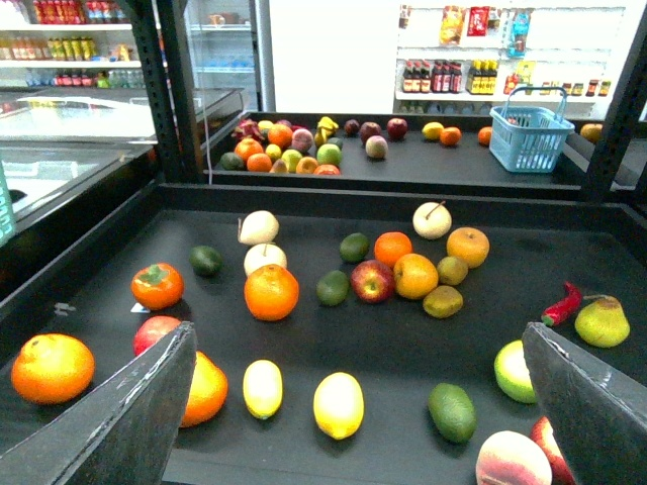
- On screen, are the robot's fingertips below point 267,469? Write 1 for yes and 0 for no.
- 0
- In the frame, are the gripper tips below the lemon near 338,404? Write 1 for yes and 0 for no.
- 0
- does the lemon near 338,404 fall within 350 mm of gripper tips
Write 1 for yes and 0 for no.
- 0
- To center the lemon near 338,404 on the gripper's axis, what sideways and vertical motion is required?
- right by 9 mm / down by 359 mm
